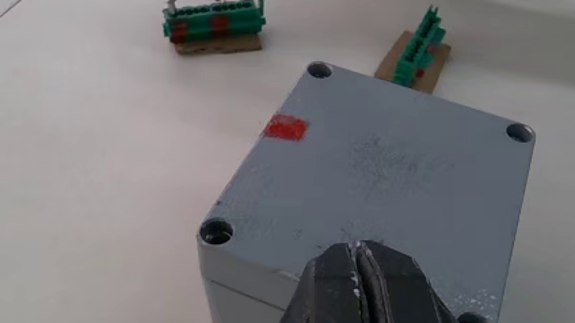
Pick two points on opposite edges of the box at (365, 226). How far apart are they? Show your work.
Actual size ≈ 6.6 cm
Edge pixels: (219, 196), (510, 256)
Apparent size = √((510 − 219)² + (256 − 196)²) = 297 px
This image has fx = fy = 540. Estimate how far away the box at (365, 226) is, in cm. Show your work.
Distance = focal length × actual size / apparent size = 540 × 6.6 / 297 = 12.0 cm
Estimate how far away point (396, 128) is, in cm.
14.1
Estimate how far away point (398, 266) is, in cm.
9.1
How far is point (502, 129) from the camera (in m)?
0.143
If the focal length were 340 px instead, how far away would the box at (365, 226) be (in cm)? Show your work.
Distance = focal length × actual size / apparent size = 340 × 6.6 / 297 = 7.6 cm
